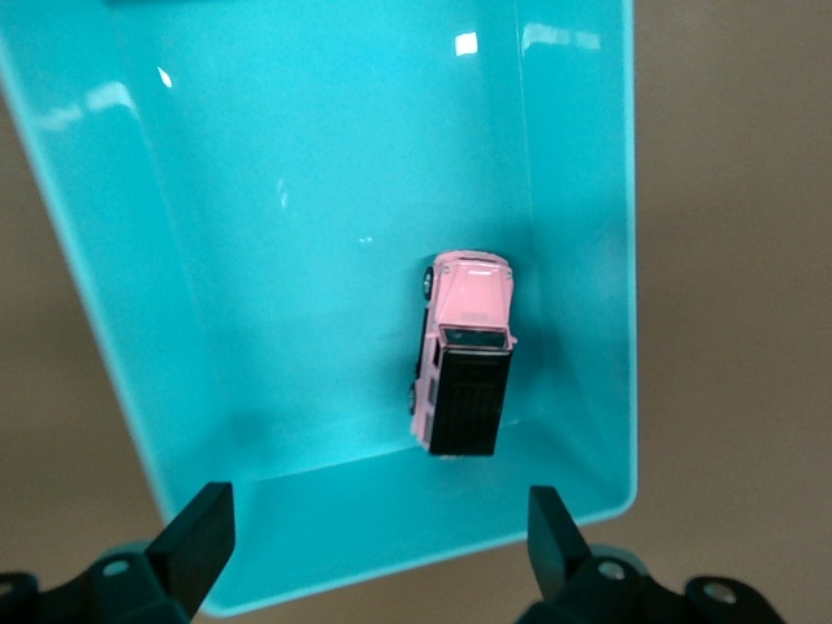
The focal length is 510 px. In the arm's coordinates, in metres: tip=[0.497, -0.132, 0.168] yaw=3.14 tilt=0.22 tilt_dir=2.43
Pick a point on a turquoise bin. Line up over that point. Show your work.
Turquoise bin: at (258, 168)
Going straight down, the gripper lands at: (354, 338)
Gap right in the image ≈ -0.051 m
Gap up in the image ≈ 0.107 m
Image right, in the arm's axes = (cos(yaw), sin(yaw)) = (cos(3.14), sin(3.14)) = (-1.000, 0.002)
Image up, in the arm's axes = (-sin(yaw), cos(yaw)) = (-0.002, -1.000)
Move = gap right * image right + gap up * image up = -0.051 * (-1.000, 0.002) + 0.107 * (-0.002, -1.000) = (0.051, -0.107) m
New position = tip + move = (0.497, -0.132) + (0.051, -0.107) = (0.548, -0.239) m
Length of the move = sqrt(0.051^2 + (-0.107)^2) = 0.119 m
Lined up already (within 0.02 m)? 0.119 >= 0.02, so no
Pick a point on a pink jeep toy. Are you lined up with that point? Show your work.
Pink jeep toy: at (458, 390)
Going straight down, the gripper lands at: (354, 338)
Gap right in the image ≈ 0.058 m
Gap up in the image ≈ -0.022 m
Image right, in the arm's axes = (cos(yaw), sin(yaw)) = (cos(3.14), sin(3.14)) = (-1.000, 0.002)
Image up, in the arm's axes = (-sin(yaw), cos(yaw)) = (-0.002, -1.000)
Move = gap right * image right + gap up * image up = 0.058 * (-1.000, 0.002) + (-0.022) * (-0.002, -1.000) = (-0.058, 0.022) m
New position = tip + move = (0.497, -0.132) + (-0.058, 0.022) = (0.439, -0.110) m
Length of the move = sqrt((-0.058)^2 + 0.022^2) = 0.062 m
Lined up (within 0.02 m)? 0.062 >= 0.02, so no
